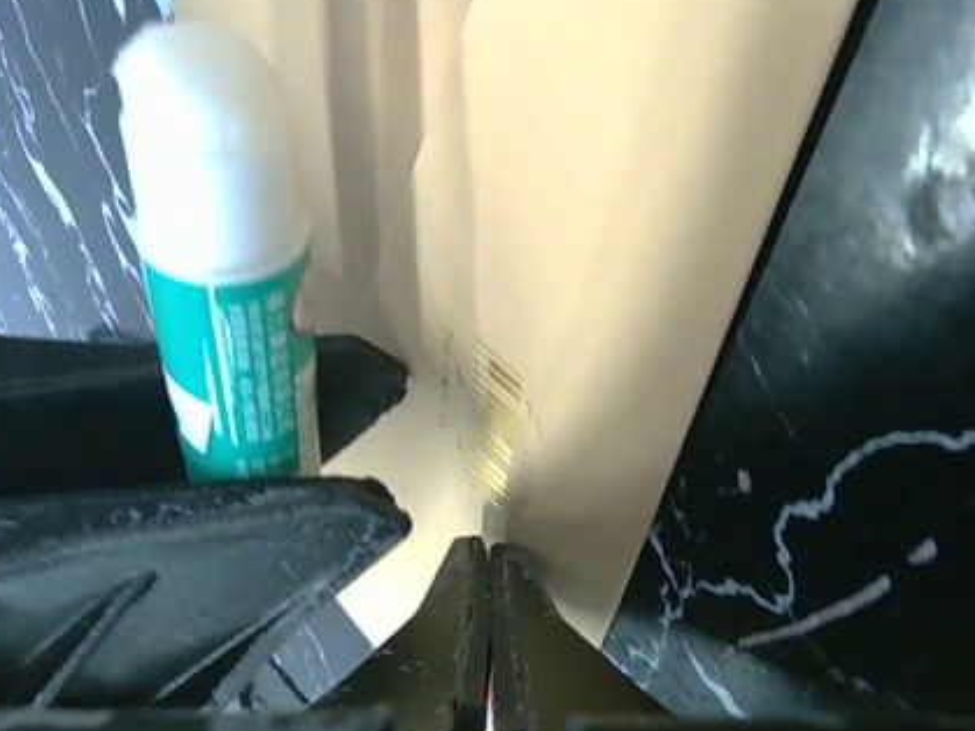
I'm curious how wide the teal-and-white glue stick at (224, 226) is.
Answer:
1.8 cm
distance camera the envelope at (554, 75)
Answer:
9.0 cm
